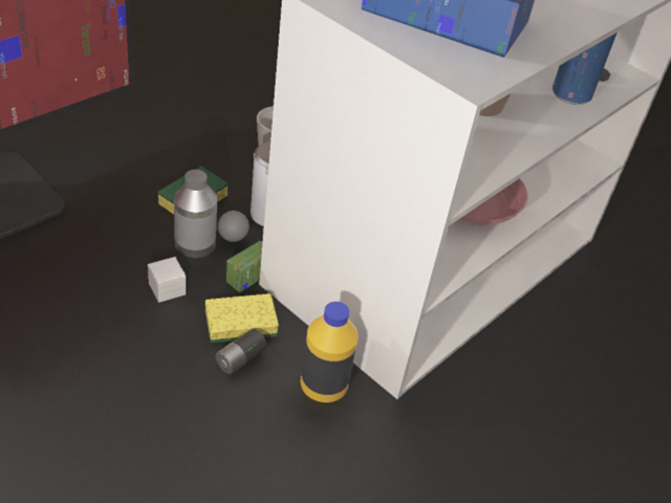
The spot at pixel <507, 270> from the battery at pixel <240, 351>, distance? Looks like 0.441 m.
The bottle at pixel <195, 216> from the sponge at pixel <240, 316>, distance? Looks like 0.160 m.
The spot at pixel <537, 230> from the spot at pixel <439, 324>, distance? Looks like 0.188 m.
